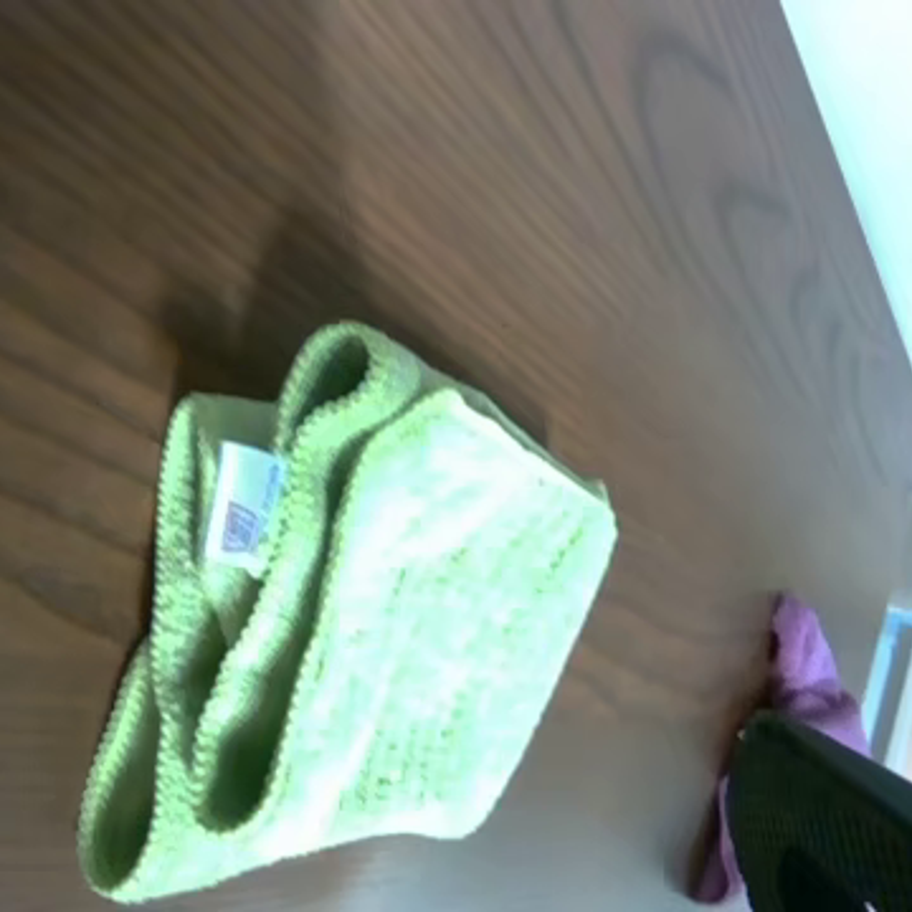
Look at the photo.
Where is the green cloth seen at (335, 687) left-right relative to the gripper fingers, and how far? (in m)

From here, 0.001 m left.

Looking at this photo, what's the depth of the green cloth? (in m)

Estimated at 0.182 m.

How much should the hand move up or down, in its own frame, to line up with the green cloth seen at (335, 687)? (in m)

Shift 0.053 m down.

